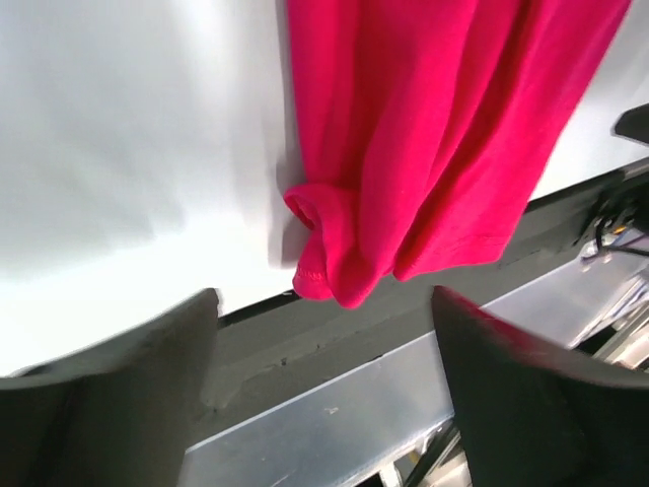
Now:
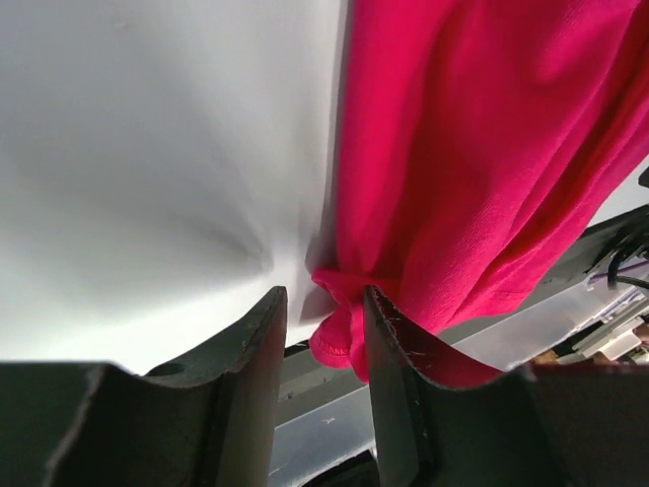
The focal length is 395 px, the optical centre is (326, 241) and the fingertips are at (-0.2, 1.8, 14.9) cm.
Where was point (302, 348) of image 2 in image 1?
[290, 298]
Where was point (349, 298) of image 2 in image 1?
[318, 209]
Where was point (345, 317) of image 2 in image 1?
[318, 235]
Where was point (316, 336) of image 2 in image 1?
[297, 268]
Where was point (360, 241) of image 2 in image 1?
[322, 146]
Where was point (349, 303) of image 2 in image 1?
[319, 214]
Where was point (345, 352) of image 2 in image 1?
[323, 276]
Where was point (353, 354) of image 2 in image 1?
[330, 275]
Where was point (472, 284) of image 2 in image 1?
[426, 185]
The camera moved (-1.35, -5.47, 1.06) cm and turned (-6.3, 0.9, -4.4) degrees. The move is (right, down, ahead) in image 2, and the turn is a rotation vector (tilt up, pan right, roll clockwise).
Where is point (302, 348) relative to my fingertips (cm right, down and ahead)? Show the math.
Same point in image 1: (290, 298)
Lens distortion: small
Without the rotation = (290, 298) rotated by (6.3, -0.9, 4.4) degrees = (282, 251)
Parallax in y = 251 - 348 = -97 px
Pixels from centre = 251 - 241 = 10 px
Depth = (focal length · move down - pixels from centre · move ahead) / parallax = (395 · (-5.47) - 10 · 1.06) / (-97) = (-2160.65 - 10.6) / (-97) = -2171.25 / (-97) = 22.4 cm
Right of the camera = (x - centre x) · depth / focal length = (302 - 326) · 22.4 / 395 = -1.4 cm
Down from the camera = (y - centre y) · depth / focal length = (348 - 241) · 22.4 / 395 = 6.1 cm
From the fingertips = (right, down, depth) - fingertips = (-1.4, 6.1, 22.4) - (-0.2, 1.8, 14.9) = (-1.2, 4.3, 7.5) cm
Between the fingers? no
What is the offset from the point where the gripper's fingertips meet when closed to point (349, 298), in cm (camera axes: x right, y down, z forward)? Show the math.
Same point in image 1: (318, 209)
Lens distortion: small
Without the rotation = (318, 209) rotated by (6.3, -0.9, 4.4) degrees = (316, 164)
Parallax in y = 164 - 298 = -134 px
Pixels from centre = 164 - 241 = -77 px
Depth = (focal length · move down - pixels from centre · move ahead) / parallax = (395 · (-5.47) - (-77) · 1.06) / (-134) = (-2160.65 - (-81.62)) / (-134) = -2079.03 / (-134) = 15.5 cm
Right of the camera = (x - centre x) · depth / focal length = (349 - 326) · 15.5 / 395 = 0.9 cm
Down from the camera = (y - centre y) · depth / focal length = (298 - 241) · 15.5 / 395 = 2.2 cm
From the fingertips = (right, down, depth) - fingertips = (0.9, 2.2, 15.5) - (-0.2, 1.8, 14.9) = (1.1, 0.4, 0.6) cm
Between the fingers? yes
